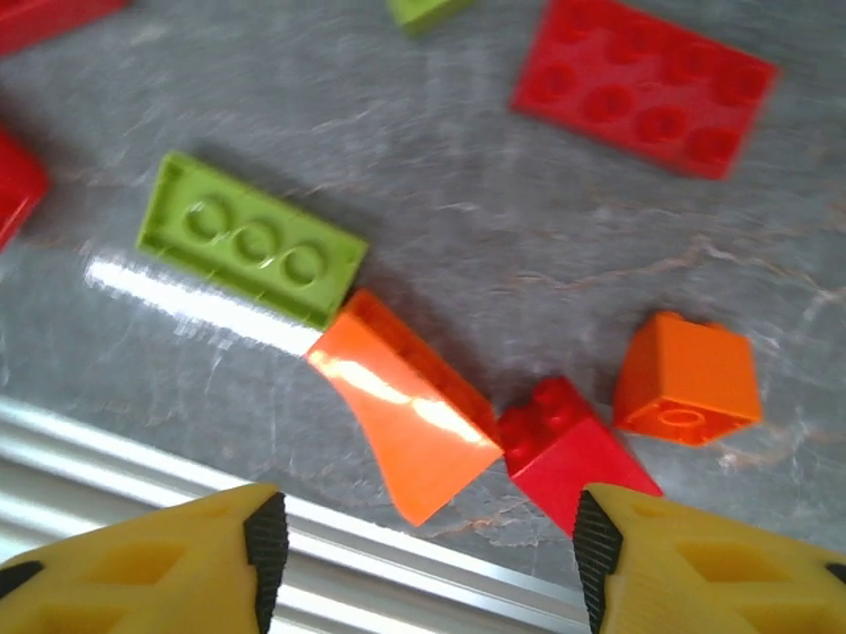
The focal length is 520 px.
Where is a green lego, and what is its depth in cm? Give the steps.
Pixel: (209, 223)
Opposite edges: (152, 196), (348, 287)
Apparent span = √((348 − 152)² + (287 − 196)²) = 216 px
Actual span ≈ 6.4 cm
Depth = focal length × actual span ÷ apparent span = 520 × 6.4 ÷ 216 = 15.4 cm
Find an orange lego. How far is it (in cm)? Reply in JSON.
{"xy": [685, 386], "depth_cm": 15.1}
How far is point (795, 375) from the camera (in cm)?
18.1
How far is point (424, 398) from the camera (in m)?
0.150
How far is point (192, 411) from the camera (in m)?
0.186
